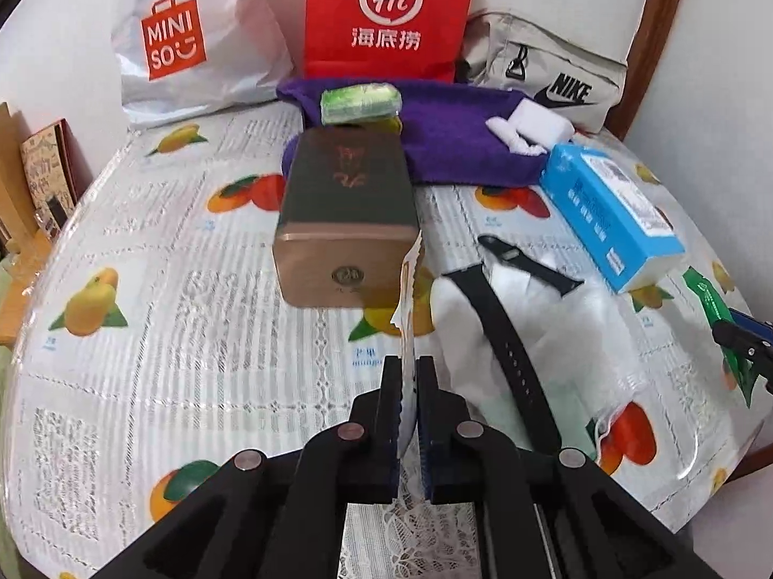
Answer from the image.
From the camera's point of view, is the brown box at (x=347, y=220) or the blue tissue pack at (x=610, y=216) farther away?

the blue tissue pack

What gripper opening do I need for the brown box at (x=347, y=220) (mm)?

75 millimeters

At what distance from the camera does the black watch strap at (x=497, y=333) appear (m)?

0.189 meters

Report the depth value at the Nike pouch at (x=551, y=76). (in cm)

42.5 centimeters

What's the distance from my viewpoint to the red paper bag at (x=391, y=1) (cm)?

32.3 centimeters

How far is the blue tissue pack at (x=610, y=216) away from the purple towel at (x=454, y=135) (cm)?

21.3 centimeters

